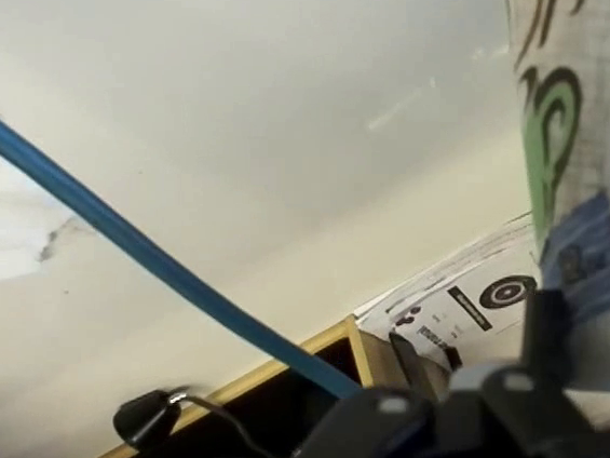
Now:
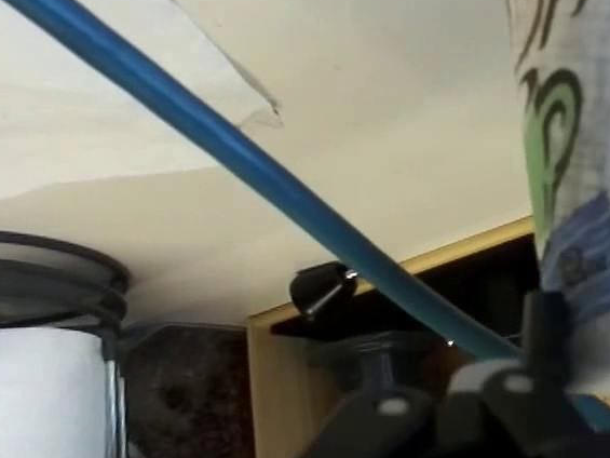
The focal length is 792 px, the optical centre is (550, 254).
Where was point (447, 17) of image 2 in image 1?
[226, 123]
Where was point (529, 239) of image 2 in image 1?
[339, 343]
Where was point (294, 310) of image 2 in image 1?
[119, 453]
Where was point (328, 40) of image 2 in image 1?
[129, 146]
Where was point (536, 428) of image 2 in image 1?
on the gripper
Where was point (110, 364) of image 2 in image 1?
out of view
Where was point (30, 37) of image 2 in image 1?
out of view
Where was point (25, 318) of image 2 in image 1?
out of view
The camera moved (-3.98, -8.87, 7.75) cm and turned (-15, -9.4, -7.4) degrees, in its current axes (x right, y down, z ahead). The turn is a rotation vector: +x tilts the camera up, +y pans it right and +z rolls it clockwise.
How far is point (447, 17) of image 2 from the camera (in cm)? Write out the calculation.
Same point in image 1: (226, 123)
Lens distortion: small
With the camera's turn undone = (226, 123) rotated by (15, 9.4, 7.4) degrees = (382, -127)
Shift in y = -127 - 17 = -144 px
Pixels from centre = -127 - 254 = -381 px
Depth = (focal length × move down - pixels from centre × move ahead) / shift = (792 × (-8.87) - (-381) × 7.75) / (-144) = (-7025.04 - (-2952.75)) / (-144) = -4072.29 / (-144) = 28.3 cm
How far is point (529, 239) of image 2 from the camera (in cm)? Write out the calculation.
Same point in image 1: (339, 343)
Lens distortion: small
With the camera's turn undone = (339, 343) rotated by (15, 9.4, 7.4) degrees = (477, 116)
Shift in y = 116 - 239 = -123 px
Pixels from centre = 116 - 254 = -138 px
Depth = (focal length × move down - pixels from centre × move ahead) / shift = (792 × (-8.87) - (-138) × 7.75) / (-123) = (-7025.04 - (-1069.5)) / (-123) = -5955.54 / (-123) = 48.4 cm
